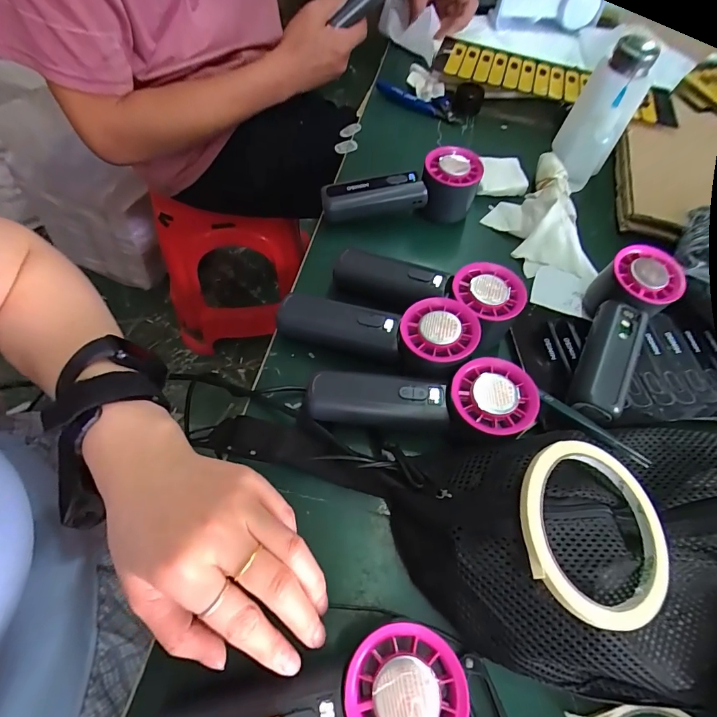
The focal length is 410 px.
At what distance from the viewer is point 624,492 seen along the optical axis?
24.8 centimetres

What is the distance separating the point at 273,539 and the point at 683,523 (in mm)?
260

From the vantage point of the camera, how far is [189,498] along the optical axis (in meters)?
0.205

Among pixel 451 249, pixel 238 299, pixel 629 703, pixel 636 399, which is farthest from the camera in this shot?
pixel 238 299

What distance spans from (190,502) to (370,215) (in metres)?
0.322

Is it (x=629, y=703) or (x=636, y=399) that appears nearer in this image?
(x=629, y=703)

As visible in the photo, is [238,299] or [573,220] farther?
[238,299]

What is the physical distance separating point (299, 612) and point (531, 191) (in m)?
0.465

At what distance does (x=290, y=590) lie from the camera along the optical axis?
193 millimetres

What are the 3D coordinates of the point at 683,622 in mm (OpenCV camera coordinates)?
(187, 152, 233)

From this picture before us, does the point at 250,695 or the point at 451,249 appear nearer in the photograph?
the point at 250,695

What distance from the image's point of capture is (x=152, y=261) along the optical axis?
111.5cm

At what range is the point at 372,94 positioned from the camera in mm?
544

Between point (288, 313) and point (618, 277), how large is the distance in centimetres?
27.5

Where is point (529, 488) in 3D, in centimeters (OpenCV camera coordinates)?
(9.4, 7.2, 22.4)

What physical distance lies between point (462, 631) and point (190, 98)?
2.184 ft

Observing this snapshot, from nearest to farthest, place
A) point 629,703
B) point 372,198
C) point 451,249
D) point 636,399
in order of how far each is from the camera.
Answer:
point 629,703 → point 636,399 → point 372,198 → point 451,249

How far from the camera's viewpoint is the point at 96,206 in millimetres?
895

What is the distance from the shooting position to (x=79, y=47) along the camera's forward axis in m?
0.438

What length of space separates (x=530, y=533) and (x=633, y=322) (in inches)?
8.41

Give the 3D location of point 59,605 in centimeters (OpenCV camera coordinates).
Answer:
(-19.3, 16.0, 26.2)

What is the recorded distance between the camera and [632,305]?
0.336m

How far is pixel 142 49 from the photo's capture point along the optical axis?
1.660 ft
